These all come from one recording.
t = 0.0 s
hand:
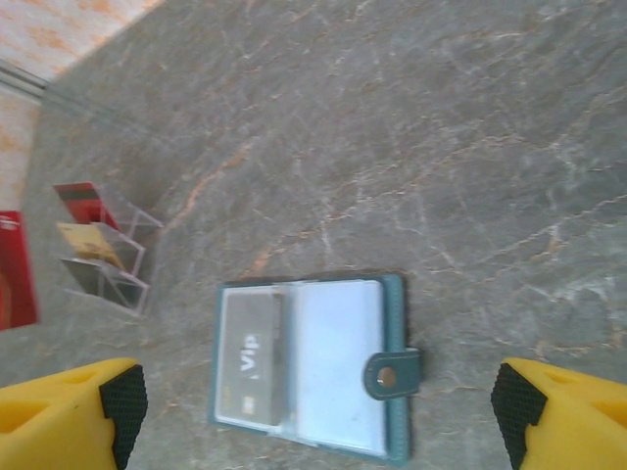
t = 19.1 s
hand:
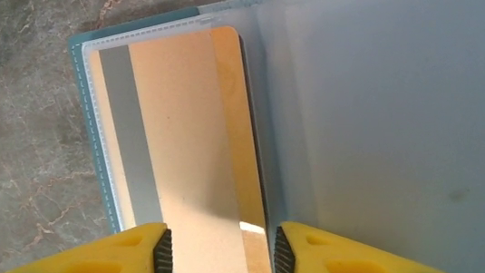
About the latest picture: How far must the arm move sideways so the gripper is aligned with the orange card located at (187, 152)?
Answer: Left by 0.4 inches
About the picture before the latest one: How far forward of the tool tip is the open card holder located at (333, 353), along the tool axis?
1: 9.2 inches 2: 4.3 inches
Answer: 2
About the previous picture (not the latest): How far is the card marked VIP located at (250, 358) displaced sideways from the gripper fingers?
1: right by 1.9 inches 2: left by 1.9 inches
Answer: 2
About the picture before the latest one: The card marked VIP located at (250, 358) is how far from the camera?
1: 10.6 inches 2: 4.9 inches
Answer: 1
